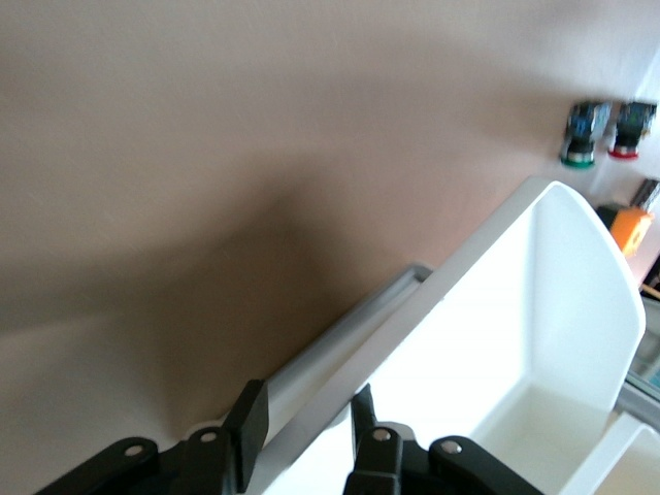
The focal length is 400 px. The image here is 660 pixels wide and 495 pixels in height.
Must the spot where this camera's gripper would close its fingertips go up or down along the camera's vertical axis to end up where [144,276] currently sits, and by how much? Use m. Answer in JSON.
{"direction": "up", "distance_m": 0.047}

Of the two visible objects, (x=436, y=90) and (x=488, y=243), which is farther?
(x=436, y=90)

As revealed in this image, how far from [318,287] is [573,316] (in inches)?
7.58

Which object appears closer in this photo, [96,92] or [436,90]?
[96,92]

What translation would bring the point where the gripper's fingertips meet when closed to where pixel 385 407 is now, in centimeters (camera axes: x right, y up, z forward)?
(4.0, -2.7, 6.3)

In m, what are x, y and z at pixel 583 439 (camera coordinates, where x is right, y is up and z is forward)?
(0.185, -0.139, 0.293)

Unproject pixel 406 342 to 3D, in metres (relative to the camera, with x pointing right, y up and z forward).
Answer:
(0.029, -0.036, 0.157)

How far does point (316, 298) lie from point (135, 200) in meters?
0.18

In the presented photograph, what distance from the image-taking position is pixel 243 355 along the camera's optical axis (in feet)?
1.09

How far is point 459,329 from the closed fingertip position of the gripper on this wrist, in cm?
11.7

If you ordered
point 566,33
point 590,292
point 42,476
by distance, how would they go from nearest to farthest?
point 590,292 < point 42,476 < point 566,33

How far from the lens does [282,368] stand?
36.2cm

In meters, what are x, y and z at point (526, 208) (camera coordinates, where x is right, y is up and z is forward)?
(0.091, 0.020, 0.188)

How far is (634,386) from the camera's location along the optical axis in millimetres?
313

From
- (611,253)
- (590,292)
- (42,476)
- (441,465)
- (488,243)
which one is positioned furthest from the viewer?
(42,476)

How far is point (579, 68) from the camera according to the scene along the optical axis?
43.9cm

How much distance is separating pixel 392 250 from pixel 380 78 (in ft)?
0.53

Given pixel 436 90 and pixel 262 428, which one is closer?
pixel 262 428

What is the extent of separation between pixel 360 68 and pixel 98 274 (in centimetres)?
21.1

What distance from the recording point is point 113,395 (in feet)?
0.90

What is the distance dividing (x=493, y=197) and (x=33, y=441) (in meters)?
0.46

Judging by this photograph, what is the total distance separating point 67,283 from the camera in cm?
22.2

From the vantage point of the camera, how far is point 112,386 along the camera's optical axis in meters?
0.27

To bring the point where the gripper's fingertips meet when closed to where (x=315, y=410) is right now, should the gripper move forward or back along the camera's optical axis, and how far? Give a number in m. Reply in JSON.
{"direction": "back", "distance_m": 0.021}

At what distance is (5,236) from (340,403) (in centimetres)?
18.2

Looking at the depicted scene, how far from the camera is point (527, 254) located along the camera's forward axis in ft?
0.78

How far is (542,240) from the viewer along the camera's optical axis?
0.23 meters
